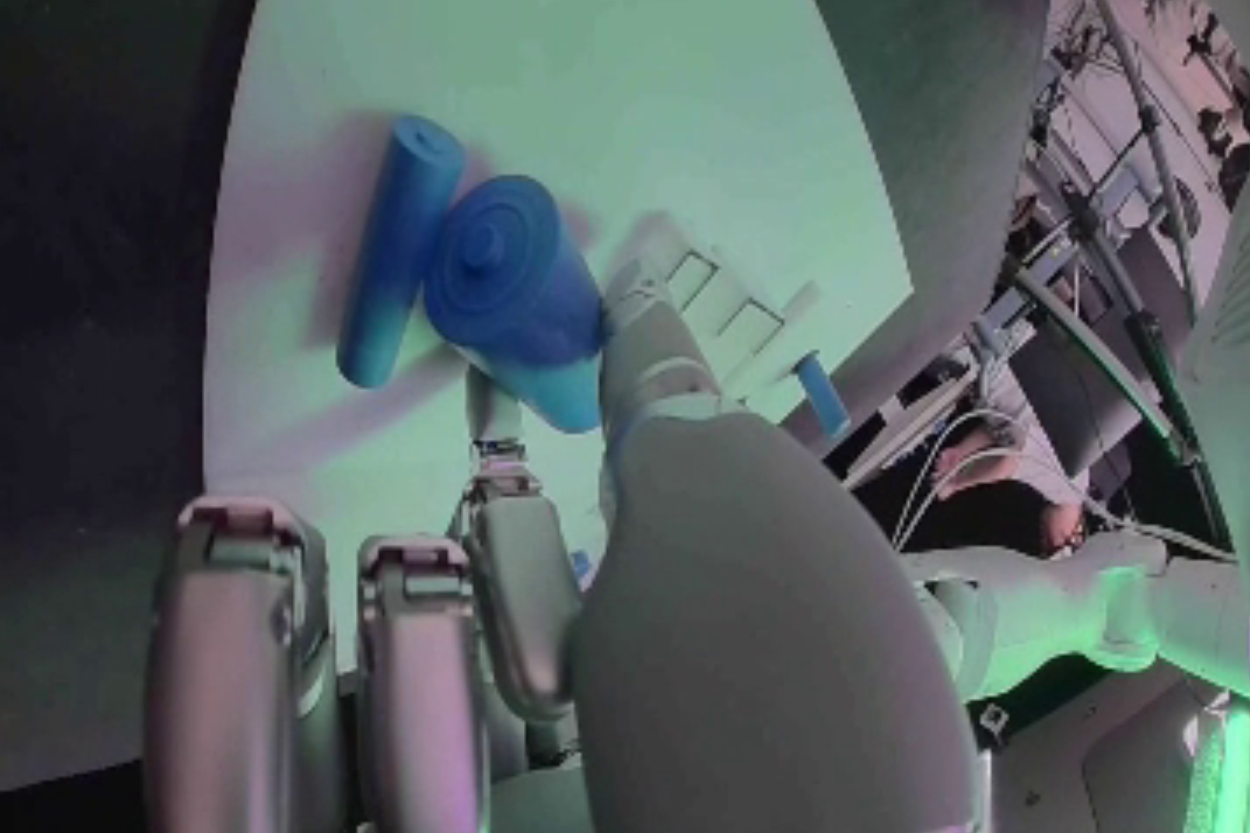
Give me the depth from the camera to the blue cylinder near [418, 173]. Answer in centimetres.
The depth is 7.2 centimetres.
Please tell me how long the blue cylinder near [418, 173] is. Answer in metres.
0.050 metres or so.
